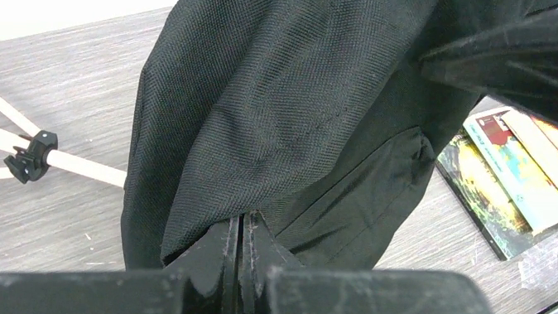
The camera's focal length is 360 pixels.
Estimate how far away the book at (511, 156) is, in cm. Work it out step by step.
True size ≈ 19.7 cm
Edges: (484, 112), (553, 224)
Apparent size = √((553 − 484)² + (224 − 112)²) = 132 px
Distance from the camera = focal length × true size / apparent size = 360 × 19.7 / 132 = 53.7 cm
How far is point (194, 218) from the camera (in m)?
0.12
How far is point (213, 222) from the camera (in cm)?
11.9
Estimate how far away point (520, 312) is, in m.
0.51
